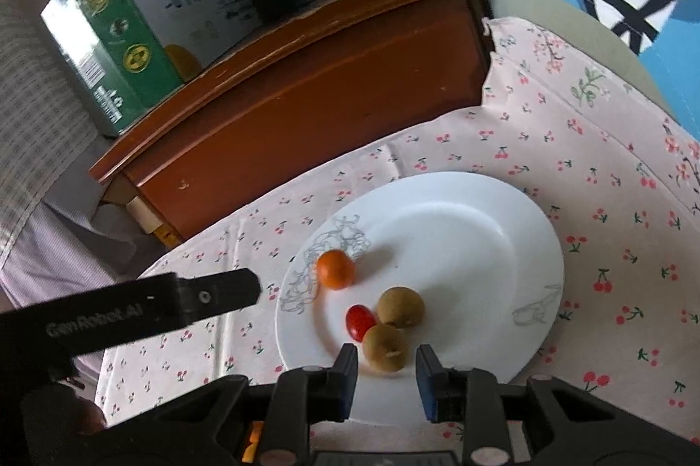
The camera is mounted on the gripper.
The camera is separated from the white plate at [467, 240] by 0.253 meters.
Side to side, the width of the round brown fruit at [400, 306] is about 0.029 meters.
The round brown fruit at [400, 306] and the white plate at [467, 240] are 0.076 meters apart.
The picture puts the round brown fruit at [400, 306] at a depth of 0.214 meters.
